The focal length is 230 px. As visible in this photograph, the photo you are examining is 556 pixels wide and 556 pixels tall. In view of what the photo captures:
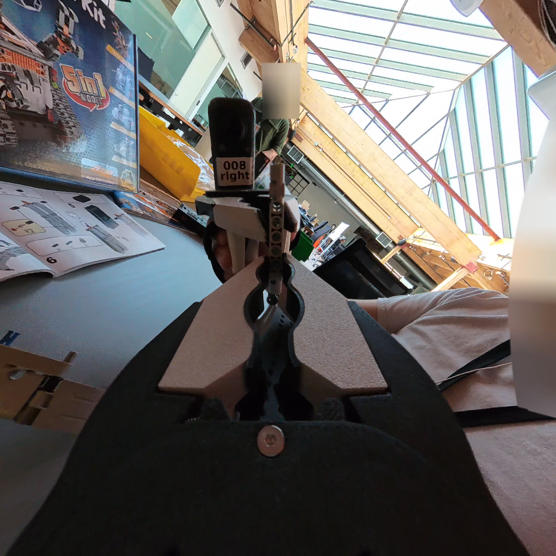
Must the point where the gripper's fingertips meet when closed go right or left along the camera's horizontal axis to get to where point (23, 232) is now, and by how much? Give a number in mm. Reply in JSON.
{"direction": "left", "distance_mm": 238}

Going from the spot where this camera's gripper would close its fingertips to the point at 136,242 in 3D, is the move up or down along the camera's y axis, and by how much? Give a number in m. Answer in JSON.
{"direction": "up", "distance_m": 0.038}

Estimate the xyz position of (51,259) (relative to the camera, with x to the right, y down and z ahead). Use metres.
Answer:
(-0.213, -0.017, 0.219)

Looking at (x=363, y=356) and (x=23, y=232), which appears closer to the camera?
(x=363, y=356)

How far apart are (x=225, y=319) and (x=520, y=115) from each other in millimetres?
6764

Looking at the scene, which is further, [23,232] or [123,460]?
[23,232]

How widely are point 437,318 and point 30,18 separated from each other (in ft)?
1.921

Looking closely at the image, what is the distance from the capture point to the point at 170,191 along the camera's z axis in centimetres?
60.9

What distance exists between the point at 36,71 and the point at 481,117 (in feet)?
23.835

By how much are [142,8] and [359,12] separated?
4.192 meters

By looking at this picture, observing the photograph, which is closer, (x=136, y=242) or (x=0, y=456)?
(x=0, y=456)

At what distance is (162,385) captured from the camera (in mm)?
65

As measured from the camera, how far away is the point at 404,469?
0.150ft

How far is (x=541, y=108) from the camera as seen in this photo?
171.1 cm

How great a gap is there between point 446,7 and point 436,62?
0.940 metres

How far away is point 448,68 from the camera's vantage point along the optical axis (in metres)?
4.904

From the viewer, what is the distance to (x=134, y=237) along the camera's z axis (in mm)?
345

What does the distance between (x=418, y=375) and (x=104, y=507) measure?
77 millimetres

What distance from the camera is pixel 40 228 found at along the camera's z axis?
0.766 feet

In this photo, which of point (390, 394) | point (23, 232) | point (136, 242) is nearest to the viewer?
point (390, 394)

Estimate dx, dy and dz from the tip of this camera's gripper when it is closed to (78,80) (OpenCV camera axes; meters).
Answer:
(-0.233, -0.217, 0.121)

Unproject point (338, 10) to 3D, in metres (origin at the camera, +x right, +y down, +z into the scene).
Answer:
(1.281, -5.645, 4.924)

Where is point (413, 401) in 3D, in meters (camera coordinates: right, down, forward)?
(0.035, 0.032, 0.061)

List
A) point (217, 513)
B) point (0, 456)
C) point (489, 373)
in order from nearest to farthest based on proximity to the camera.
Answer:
point (217, 513), point (0, 456), point (489, 373)

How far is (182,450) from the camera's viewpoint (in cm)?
4.9

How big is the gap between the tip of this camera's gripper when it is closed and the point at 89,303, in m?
0.193

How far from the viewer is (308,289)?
0.336ft
